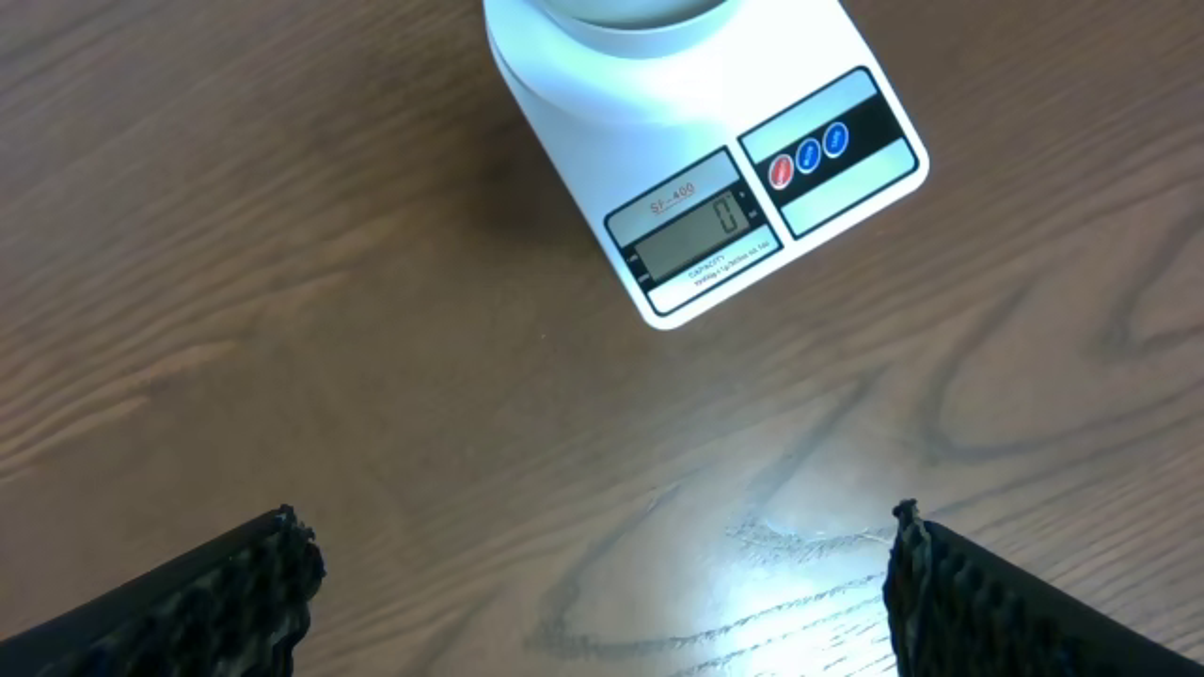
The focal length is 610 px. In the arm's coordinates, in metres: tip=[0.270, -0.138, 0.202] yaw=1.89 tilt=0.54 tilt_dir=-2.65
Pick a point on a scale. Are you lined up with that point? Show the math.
Scale: pixel (721, 123)
Spot straight below the gripper: (645, 439)
Error right in the picture ~ 0.034 m
Error up in the picture ~ 0.149 m
Picture right, in the arm's axes = (cos(yaw), sin(yaw)) = (cos(1.89), sin(1.89)) = (-0.314, 0.949)
Picture up, in the arm's axes = (-sin(yaw), cos(yaw)) = (-0.949, -0.314)
Move = error right * picture right + error up * picture up = 0.034 * (-0.314, 0.949) + 0.149 * (-0.949, -0.314) = (-0.152, -0.015) m
Target = tip + move = (0.270, -0.138) + (-0.152, -0.015) = (0.118, -0.153) m
Length of the move = sqrt((-0.152)**2 + (-0.015)**2) = 0.153 m
Lined up (within 0.02 m)? 0.153 >= 0.02, so no
